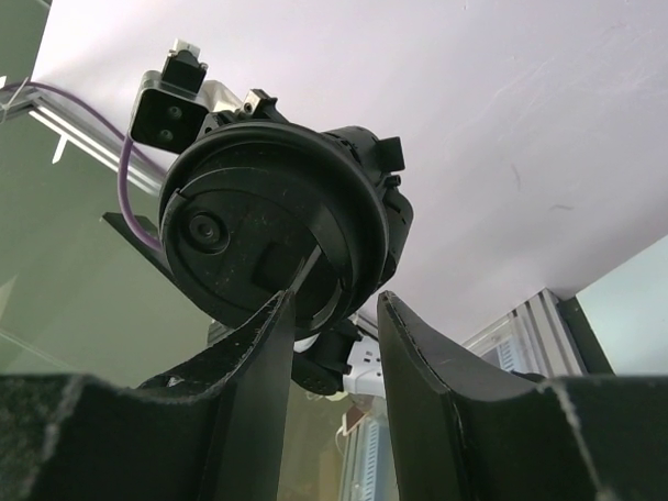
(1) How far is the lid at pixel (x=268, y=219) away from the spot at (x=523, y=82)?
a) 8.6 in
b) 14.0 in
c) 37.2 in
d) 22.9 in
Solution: d)
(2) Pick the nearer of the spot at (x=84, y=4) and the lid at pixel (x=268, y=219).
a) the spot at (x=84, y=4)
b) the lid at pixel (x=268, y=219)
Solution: b)
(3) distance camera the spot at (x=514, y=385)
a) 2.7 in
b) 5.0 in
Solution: a)
